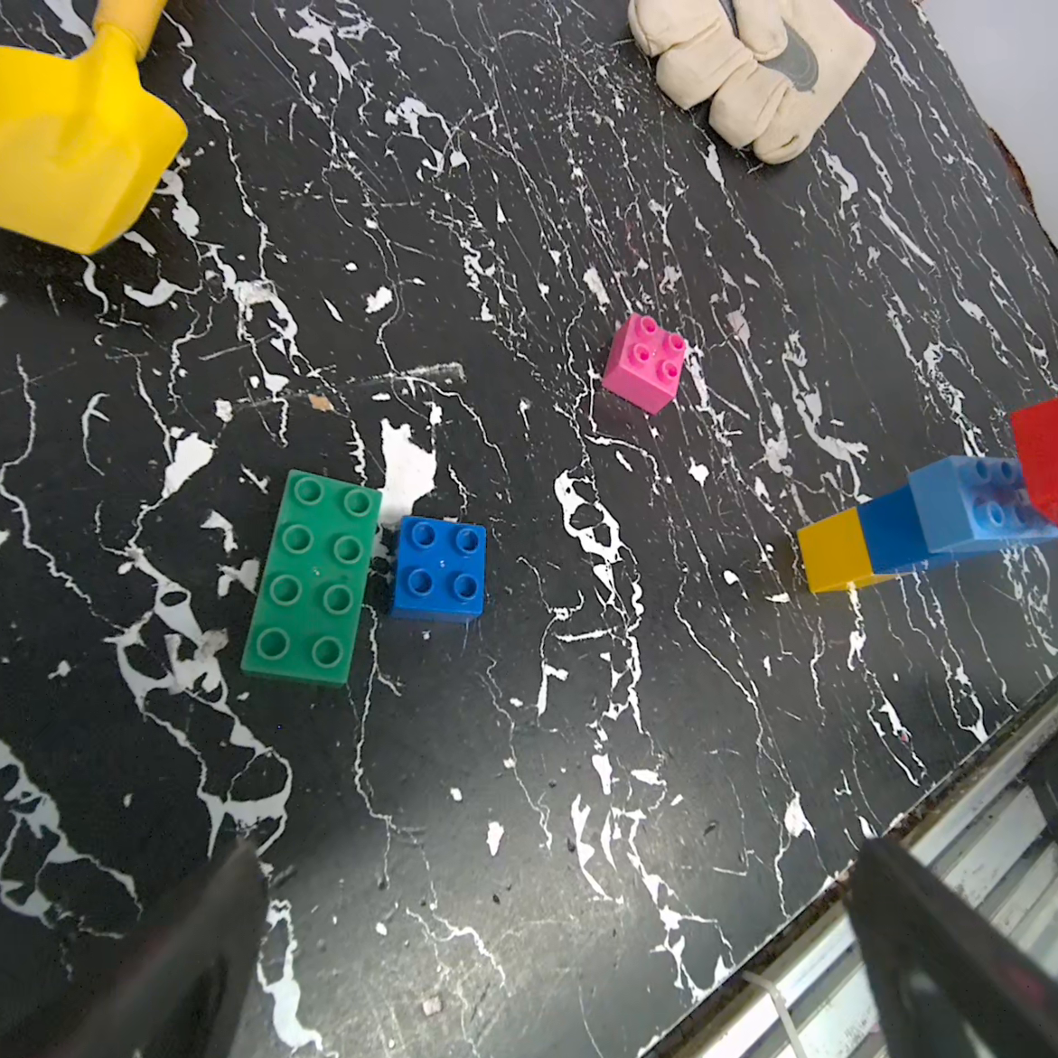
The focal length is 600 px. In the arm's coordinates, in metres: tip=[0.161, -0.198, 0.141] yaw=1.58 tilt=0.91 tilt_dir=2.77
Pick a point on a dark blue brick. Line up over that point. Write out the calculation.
Dark blue brick: at (440, 570)
Where the gripper would land: (399, 817)
Error right in the picture ≈ 0.004 m
Error up in the picture ≈ 0.077 m
Picture right, in the arm's axes = (cos(yaw), sin(yaw)) = (cos(1.58), sin(1.58)) = (-0.009, 1.000)
Picture up, in the arm's axes = (-sin(yaw), cos(yaw)) = (-1.000, -0.009)
Move = error right · picture right + error up · picture up = 0.004 · (-0.009, 1.000) + 0.077 · (-1.000, -0.009) = (-0.077, 0.003) m
New position = tip + move = (0.161, -0.198) + (-0.077, 0.003) = (0.084, -0.195) m
Length of the move = √((-0.077)² + 0.003²) = 0.077 m
Lined up to begin with (within 0.02 m)? 0.077 ≥ 0.02, so no
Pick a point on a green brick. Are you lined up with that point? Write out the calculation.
Green brick: at (312, 577)
Where the gripper would land: (399, 817)
Error right in the picture ≈ -0.038 m
Error up in the picture ≈ 0.069 m
Picture right, in the arm's axes = (cos(yaw), sin(yaw)) = (cos(1.58), sin(1.58)) = (-0.009, 1.000)
Picture up, in the arm's axes = (-sin(yaw), cos(yaw)) = (-1.000, -0.009)
Move = error right · picture right + error up · picture up = -0.038 · (-0.009, 1.000) + 0.069 · (-1.000, -0.009) = (-0.069, -0.039) m
New position = tip + move = (0.161, -0.198) + (-0.069, -0.039) = (0.092, -0.237) m
Length of the move = √((-0.069)² + (-0.039)²) = 0.079 m
Lined up (within 0.02 m)? 0.079 ≥ 0.02, so no
